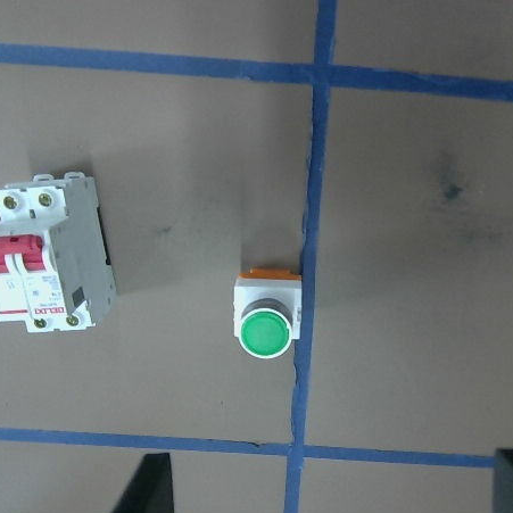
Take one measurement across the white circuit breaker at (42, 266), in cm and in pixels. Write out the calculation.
Physical span: about 7.7 cm
Edge pixels: (26, 182), (55, 330)
Span in the image = sqrt((55 - 26)^2 + (330 - 182)^2) = 151 px
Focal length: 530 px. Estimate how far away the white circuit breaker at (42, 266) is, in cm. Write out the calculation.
Depth = focal length * physical span / span in the image = 530 * 7.7 / 151 = 27.0 cm
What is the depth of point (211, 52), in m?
0.277
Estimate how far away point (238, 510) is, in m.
0.372
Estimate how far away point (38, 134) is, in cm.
29.1
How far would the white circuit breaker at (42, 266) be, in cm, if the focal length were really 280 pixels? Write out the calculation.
Depth = focal length * physical span / span in the image = 280 * 7.7 / 151 = 14.3 cm
